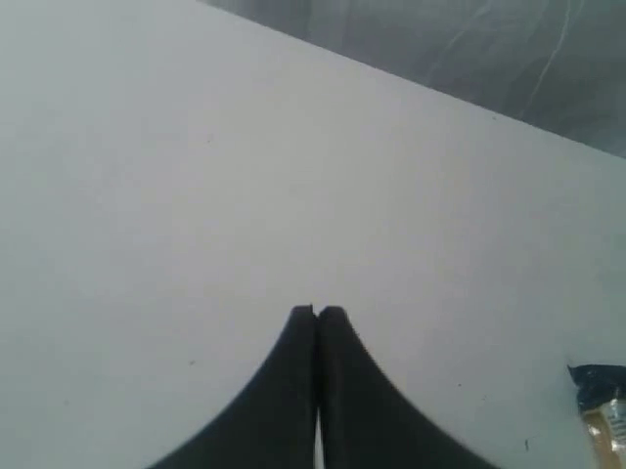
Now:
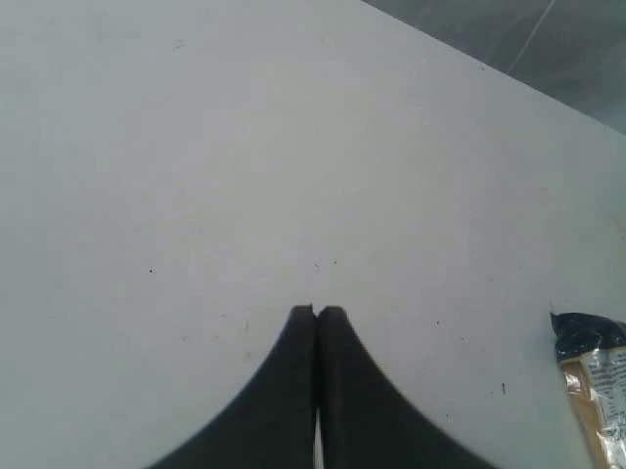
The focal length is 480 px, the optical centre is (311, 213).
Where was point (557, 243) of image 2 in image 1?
[576, 290]
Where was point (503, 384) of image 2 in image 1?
[525, 440]
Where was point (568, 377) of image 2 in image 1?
[591, 429]
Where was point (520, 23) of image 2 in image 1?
[527, 70]
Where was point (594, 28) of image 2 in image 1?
[600, 67]
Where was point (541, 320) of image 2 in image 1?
[559, 373]
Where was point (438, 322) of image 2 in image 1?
[459, 383]
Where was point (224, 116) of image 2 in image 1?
[249, 200]
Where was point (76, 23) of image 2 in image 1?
[118, 130]
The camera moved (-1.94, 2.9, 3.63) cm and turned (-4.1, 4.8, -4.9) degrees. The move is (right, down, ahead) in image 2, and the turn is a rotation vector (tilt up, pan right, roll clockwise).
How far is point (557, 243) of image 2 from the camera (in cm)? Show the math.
Match in image 1: (576, 290)
Lens distortion: small
With the camera's turn undone = (576, 290) rotated by (4.1, -4.8, 4.9) degrees = (518, 272)
Parallax in x = 518 - 557 = -39 px
Pixels from centre = 518 - 311 = 207 px
Depth = (focal length * move right - pixels from centre * move ahead) / parallax = (480 * (-1.94) - 207 * 3.63) / (-39) = (-931.2 - 751.41) / (-39) = -1682.61 / (-39) = 43.1 cm
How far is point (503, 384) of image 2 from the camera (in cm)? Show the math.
Match in image 1: (525, 440)
Lens distortion: small
With the camera's turn undone = (525, 440) rotated by (4.1, -4.8, 4.9) degrees = (455, 408)
Parallax in x = 455 - 503 = -48 px
Pixels from centre = 455 - 311 = 144 px
Depth = (focal length * move right - pixels from centre * move ahead) / parallax = (480 * (-1.94) - 144 * 3.63) / (-48) = (-931.2 - 522.72) / (-48) = -1453.92 / (-48) = 30.3 cm
